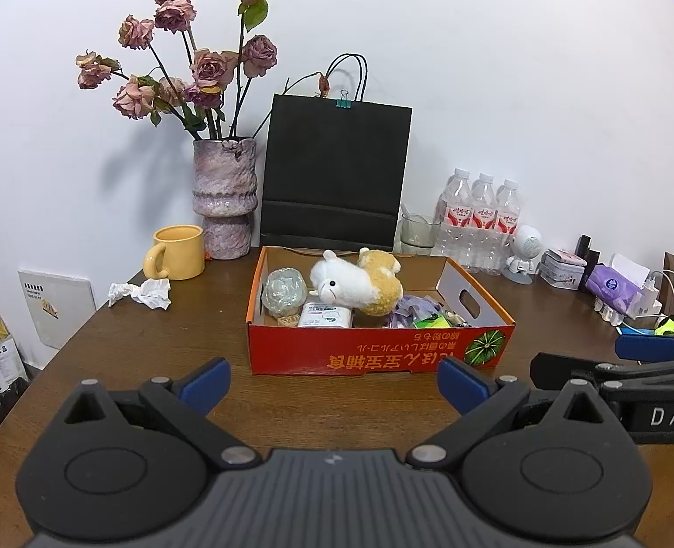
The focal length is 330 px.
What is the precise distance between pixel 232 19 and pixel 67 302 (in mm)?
960

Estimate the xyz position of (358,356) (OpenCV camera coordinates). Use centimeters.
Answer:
(2.4, 9.1, 35.3)

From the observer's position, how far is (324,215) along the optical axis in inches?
23.41

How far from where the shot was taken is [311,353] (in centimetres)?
34.3

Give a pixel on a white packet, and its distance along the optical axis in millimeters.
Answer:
(326, 315), 397 millimeters

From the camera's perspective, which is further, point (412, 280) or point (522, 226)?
point (522, 226)

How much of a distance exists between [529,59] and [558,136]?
20.0 cm

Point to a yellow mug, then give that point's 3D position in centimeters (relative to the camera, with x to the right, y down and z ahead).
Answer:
(177, 251), at (-27.3, -3.9, 51.3)

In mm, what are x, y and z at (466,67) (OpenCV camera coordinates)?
(279, -445, 560)

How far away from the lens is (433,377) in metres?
0.38

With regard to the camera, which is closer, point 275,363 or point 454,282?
point 275,363

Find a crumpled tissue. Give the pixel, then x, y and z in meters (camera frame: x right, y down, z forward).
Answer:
[142,293], at (-0.308, 0.030, 0.452)

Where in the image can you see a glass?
[419, 234]

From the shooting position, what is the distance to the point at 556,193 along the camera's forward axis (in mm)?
672

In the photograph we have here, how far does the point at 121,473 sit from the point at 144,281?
1.842 ft

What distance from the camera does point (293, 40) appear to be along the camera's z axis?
545 mm

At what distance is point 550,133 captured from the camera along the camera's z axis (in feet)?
2.00

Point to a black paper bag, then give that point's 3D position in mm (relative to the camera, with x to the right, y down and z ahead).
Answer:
(334, 175), at (-4, -176, 567)

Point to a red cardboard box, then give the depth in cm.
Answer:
(376, 352), 35.3 cm

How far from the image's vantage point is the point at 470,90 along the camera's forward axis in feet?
1.91

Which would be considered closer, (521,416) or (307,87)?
(521,416)

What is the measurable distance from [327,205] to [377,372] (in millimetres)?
328

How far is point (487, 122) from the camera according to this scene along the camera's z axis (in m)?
0.61
